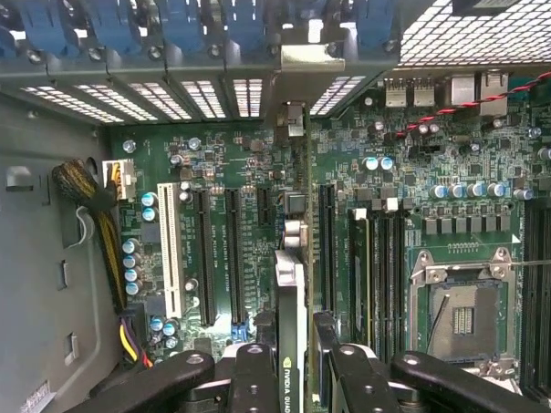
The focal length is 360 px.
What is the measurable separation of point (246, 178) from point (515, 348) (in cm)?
23.0

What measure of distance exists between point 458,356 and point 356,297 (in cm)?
8.9

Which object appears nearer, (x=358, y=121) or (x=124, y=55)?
(x=124, y=55)

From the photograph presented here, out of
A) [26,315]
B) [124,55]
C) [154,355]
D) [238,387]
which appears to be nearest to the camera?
[238,387]

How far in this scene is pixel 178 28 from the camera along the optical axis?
0.113 metres

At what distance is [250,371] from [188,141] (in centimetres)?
17.1

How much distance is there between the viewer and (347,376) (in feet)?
0.309

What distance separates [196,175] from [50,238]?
94 millimetres

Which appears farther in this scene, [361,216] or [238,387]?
[361,216]

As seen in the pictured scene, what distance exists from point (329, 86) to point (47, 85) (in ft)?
0.367

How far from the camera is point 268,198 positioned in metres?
0.231

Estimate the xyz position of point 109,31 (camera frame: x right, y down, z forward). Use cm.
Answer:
(-5.1, -5.4, 11.1)

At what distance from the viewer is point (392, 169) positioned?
0.243 meters

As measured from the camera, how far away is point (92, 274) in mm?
210

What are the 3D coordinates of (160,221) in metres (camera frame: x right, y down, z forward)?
(-0.072, 0.010, 0.224)

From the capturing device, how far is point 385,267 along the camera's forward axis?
244 millimetres

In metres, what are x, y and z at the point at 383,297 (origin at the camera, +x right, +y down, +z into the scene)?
(0.074, 0.063, 0.245)

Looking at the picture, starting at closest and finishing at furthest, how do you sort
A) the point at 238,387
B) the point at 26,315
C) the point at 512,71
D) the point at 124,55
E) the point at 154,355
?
1. the point at 238,387
2. the point at 124,55
3. the point at 26,315
4. the point at 512,71
5. the point at 154,355

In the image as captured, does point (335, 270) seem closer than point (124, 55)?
No

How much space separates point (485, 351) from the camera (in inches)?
10.00

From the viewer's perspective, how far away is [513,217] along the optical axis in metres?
0.250

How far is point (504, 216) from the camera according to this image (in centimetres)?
24.3

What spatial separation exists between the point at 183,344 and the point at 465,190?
0.723ft
